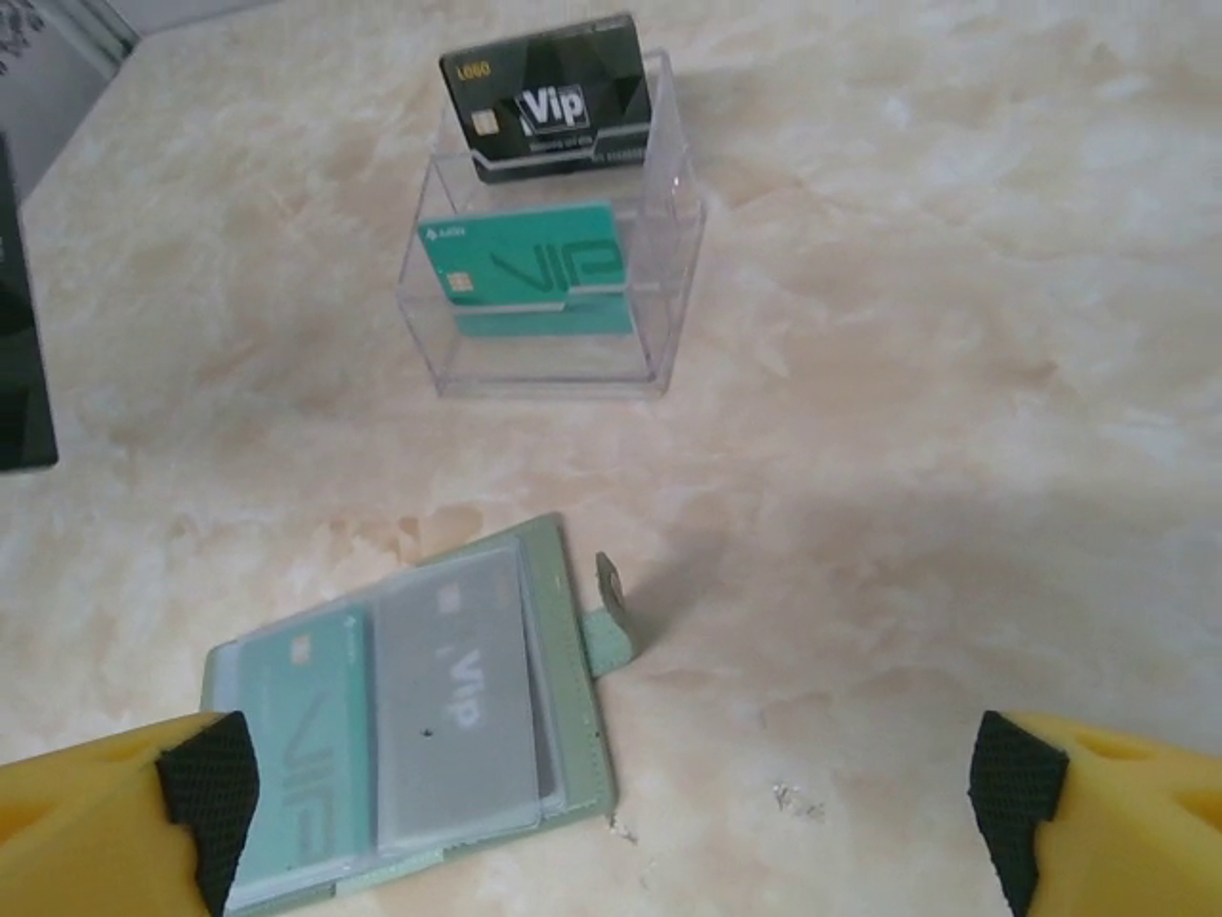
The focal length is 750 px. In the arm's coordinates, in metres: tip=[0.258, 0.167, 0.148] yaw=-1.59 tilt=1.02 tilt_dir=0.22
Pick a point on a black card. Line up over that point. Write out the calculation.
Black card: at (562, 94)
Spot straight below the gripper: (798, 832)
Gap right in the image ≈ -0.048 m
Gap up in the image ≈ 0.263 m
Image right, in the arm's axes = (cos(yaw), sin(yaw)) = (cos(-1.59), sin(-1.59)) = (-0.019, -1.000)
Image up, in the arm's axes = (-sin(yaw), cos(yaw)) = (1.000, -0.019)
Move = gap right × image right + gap up × image up = -0.048 × (-0.019, -1.000) + 0.263 × (1.000, -0.019) = (0.264, 0.043) m
Goal = tip + move = (0.258, 0.167) + (0.264, 0.043) = (0.522, 0.210) m
Length of the move = √(0.264² + 0.043²) = 0.267 m
Already lined up (within 0.02 m)? 0.267 ≥ 0.02, so no
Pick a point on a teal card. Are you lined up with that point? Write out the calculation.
Teal card: at (520, 272)
Spot straight below the gripper: (798, 832)
Gap right in the image ≈ -0.078 m
Gap up in the image ≈ 0.202 m
Image right, in the arm's axes = (cos(yaw), sin(yaw)) = (cos(-1.59), sin(-1.59)) = (-0.019, -1.000)
Image up, in the arm's axes = (-sin(yaw), cos(yaw)) = (1.000, -0.019)
Move = gap right × image right + gap up × image up = -0.078 × (-0.019, -1.000) + 0.202 × (1.000, -0.019) = (0.203, 0.074) m
Goal = tip + move = (0.258, 0.167) + (0.203, 0.074) = (0.461, 0.241) m
Length of the move = √(0.203² + 0.074²) = 0.216 m
Lined up (within 0.02 m)? 0.216 ≥ 0.02, so no
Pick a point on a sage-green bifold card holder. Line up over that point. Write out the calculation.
Sage-green bifold card holder: at (422, 707)
Spot straight below the gripper: (798, 832)
Gap right in the image ≈ -0.120 m
Gap up in the image ≈ 0.042 m
Image right, in the arm's axes = (cos(yaw), sin(yaw)) = (cos(-1.59), sin(-1.59)) = (-0.019, -1.000)
Image up, in the arm's axes = (-sin(yaw), cos(yaw)) = (1.000, -0.019)
Move = gap right × image right + gap up × image up = -0.120 × (-0.019, -1.000) + 0.042 × (1.000, -0.019) = (0.044, 0.119) m
Goal = tip + move = (0.258, 0.167) + (0.044, 0.119) = (0.302, 0.286) m
Length of the move = √(0.044² + 0.119²) = 0.127 m
Already lined up (within 0.02 m)? 0.127 ≥ 0.02, so no
